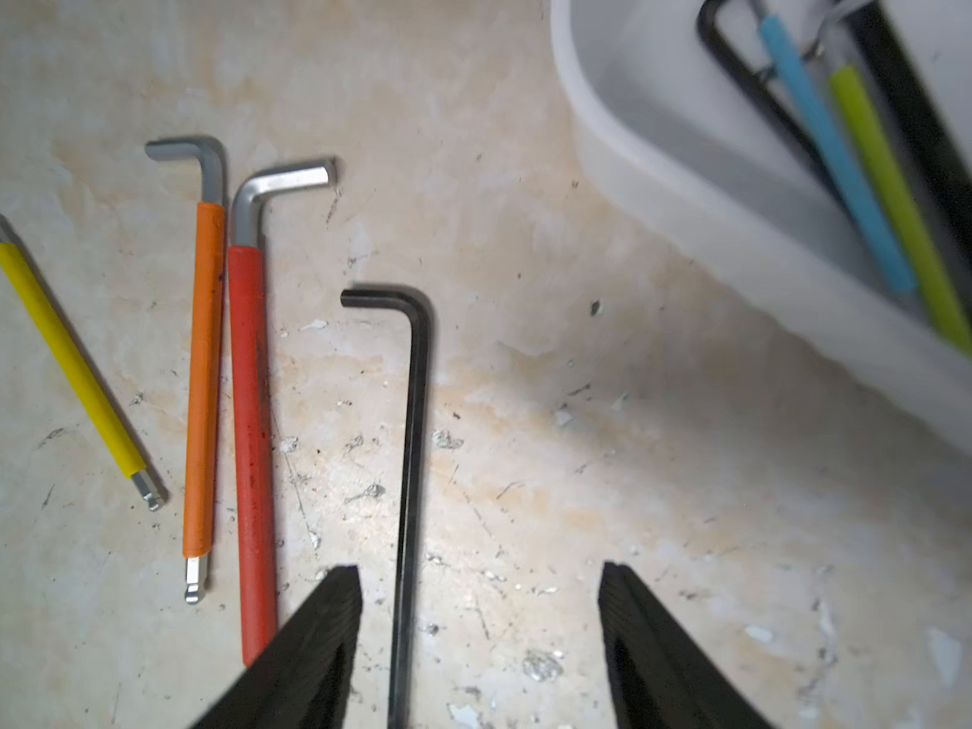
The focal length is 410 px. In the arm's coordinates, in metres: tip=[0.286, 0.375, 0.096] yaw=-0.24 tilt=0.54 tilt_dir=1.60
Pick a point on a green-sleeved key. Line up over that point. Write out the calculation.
Green-sleeved key: at (902, 209)
Where the gripper would land: (491, 494)
Offset right in the image ≈ 0.149 m
Offset up in the image ≈ 0.105 m
Image right, in the arm's axes = (cos(yaw), sin(yaw)) = (cos(-0.24), sin(-0.24)) = (0.971, -0.238)
Image up, in the arm's axes = (-sin(yaw), cos(yaw)) = (0.238, 0.971)
Move = offset right × image right + offset up × image up = 0.149 × (0.971, -0.238) + 0.105 × (0.238, 0.971) = (0.170, 0.066) m
Goal = tip + move = (0.286, 0.375) + (0.170, 0.066) = (0.456, 0.441) m
Distance to move = √(0.170² + 0.066²) = 0.182 m
Lined up before the move (within 0.02 m)? 0.182 ≥ 0.02, so no
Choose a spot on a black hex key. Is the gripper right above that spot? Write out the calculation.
Black hex key: at (412, 441)
Where the gripper would land: (491, 494)
Offset right in the image ≈ -0.034 m
Offset up in the image ≈ 0.022 m
Image right, in the arm's axes = (cos(yaw), sin(yaw)) = (cos(-0.24), sin(-0.24)) = (0.971, -0.238)
Image up, in the arm's axes = (-sin(yaw), cos(yaw)) = (0.238, 0.971)
Move = offset right × image right + offset up × image up = -0.034 × (0.971, -0.238) + 0.022 × (0.238, 0.971) = (-0.028, 0.029) m
Goal = tip + move = (0.286, 0.375) + (-0.028, 0.029) = (0.258, 0.404) m
Distance to move = √((-0.028)² + 0.029²) = 0.040 m
Lined up (within 0.02 m)? 0.040 ≥ 0.02, so no
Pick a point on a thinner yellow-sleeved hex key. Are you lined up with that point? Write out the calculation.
Thinner yellow-sleeved hex key: at (68, 353)
Where the gripper would land: (491, 494)
Offset right in the image ≈ -0.214 m
Offset up in the image ≈ 0.059 m
Image right, in the arm's axes = (cos(yaw), sin(yaw)) = (cos(-0.24), sin(-0.24)) = (0.971, -0.238)
Image up, in the arm's axes = (-sin(yaw), cos(yaw)) = (0.238, 0.971)
Move = offset right × image right + offset up × image up = -0.214 × (0.971, -0.238) + 0.059 × (0.238, 0.971) = (-0.194, 0.108) m
Goal = tip + move = (0.286, 0.375) + (-0.194, 0.108) = (0.092, 0.483) m
Distance to move = √((-0.194)² + 0.108²) = 0.222 m
Lined up (within 0.02 m)? 0.222 ≥ 0.02, so no
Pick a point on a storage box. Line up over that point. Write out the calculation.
Storage box: at (686, 190)
Where the gripper would land: (491, 494)
Offset right in the image ≈ 0.061 m
Offset up in the image ≈ 0.097 m
Image right, in the arm's axes = (cos(yaw), sin(yaw)) = (cos(-0.24), sin(-0.24)) = (0.971, -0.238)
Image up, in the arm's axes = (-sin(yaw), cos(yaw)) = (0.238, 0.971)
Move = offset right × image right + offset up × image up = 0.061 × (0.971, -0.238) + 0.097 × (0.238, 0.971) = (0.082, 0.080) m
Goal = tip + move = (0.286, 0.375) + (0.082, 0.080) = (0.368, 0.455) m
Distance to move = √(0.082² + 0.080²) = 0.115 m
Lined up before the move (within 0.02 m)? 0.115 ≥ 0.02, so no
